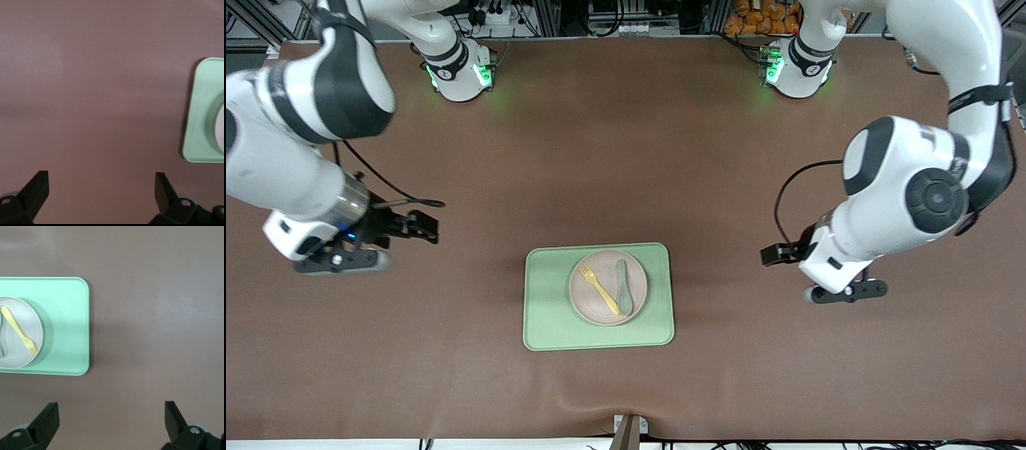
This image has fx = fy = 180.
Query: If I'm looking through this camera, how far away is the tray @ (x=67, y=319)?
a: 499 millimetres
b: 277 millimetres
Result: a
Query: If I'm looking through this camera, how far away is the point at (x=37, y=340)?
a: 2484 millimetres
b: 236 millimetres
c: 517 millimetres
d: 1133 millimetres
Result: c
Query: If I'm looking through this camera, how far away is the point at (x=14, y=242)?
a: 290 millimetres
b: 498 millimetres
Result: b
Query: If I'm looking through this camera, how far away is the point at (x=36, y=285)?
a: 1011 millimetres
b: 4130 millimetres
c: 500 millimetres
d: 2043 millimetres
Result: c
